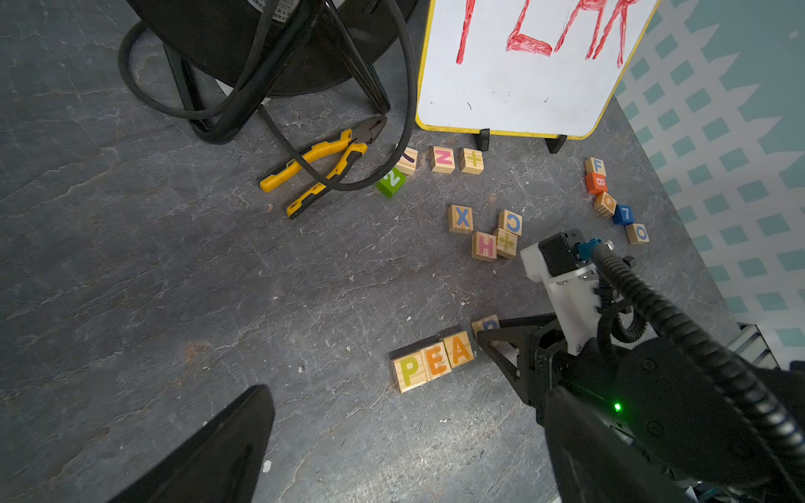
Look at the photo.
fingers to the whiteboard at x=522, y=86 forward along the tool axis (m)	0.373
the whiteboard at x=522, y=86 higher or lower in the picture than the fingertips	higher
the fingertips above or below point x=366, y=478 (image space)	above
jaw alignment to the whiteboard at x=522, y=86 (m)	0.159 to the right, then 0.094 up
